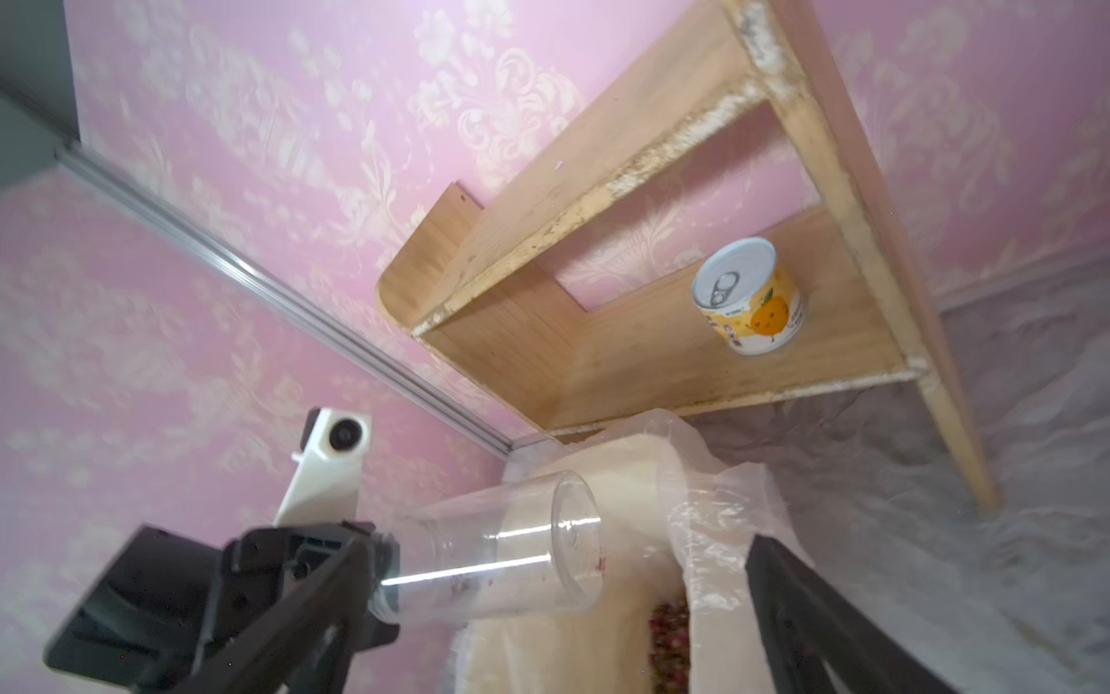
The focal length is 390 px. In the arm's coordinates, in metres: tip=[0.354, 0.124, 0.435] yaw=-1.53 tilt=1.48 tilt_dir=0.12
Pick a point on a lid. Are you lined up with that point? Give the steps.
Lid: pixel (737, 268)
Going straight down, the gripper lands: below the picture
Offset right in the picture ~ 0.088 m
Offset up in the picture ~ 0.260 m
Picture right, in the arm's axes = (cos(yaw), sin(yaw)) = (cos(-1.53), sin(-1.53)) = (0.041, -0.999)
Picture up, in the arm's axes = (-sin(yaw), cos(yaw)) = (0.999, 0.041)
Move = offset right * picture right + offset up * picture up = 0.088 * (0.041, -0.999) + 0.260 * (0.999, 0.041) = (0.263, -0.077) m
Target = tip + move = (0.354, 0.124) + (0.263, -0.077) = (0.617, 0.047) m
Distance to move = sqrt(0.263**2 + (-0.077)**2) = 0.274 m
Lined up (within 0.02 m)? 0.274 >= 0.02, so no
